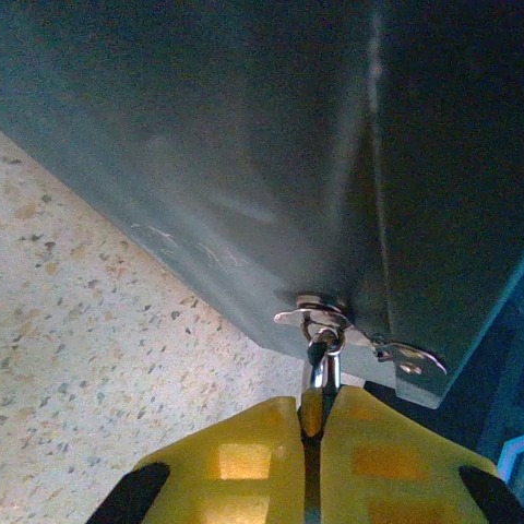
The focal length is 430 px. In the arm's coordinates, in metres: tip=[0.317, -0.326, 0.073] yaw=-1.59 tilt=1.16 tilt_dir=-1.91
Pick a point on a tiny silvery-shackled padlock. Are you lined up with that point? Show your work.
Tiny silvery-shackled padlock: pixel (322, 370)
Spot straight below the gripper: (106, 324)
Offset right in the image ≈ 0.009 m
Offset up in the image ≈ 0.004 m
Image right, in the arm's axes = (cos(yaw), sin(yaw)) = (cos(-1.59), sin(-1.59)) = (-0.019, -1.000)
Image up, in the arm's axes = (-sin(yaw), cos(yaw)) = (1.000, -0.019)
Move = offset right × image right + offset up × image up = 0.009 × (-0.019, -1.000) + 0.004 × (1.000, -0.019) = (0.004, -0.009) m
New position = tip + move = (0.317, -0.326) + (0.004, -0.009) = (0.321, -0.335) m
Length of the move = √(0.004² + (-0.009)²) = 0.010 m
Lined up (within 0.02 m)? 0.010 < 0.02, so yes
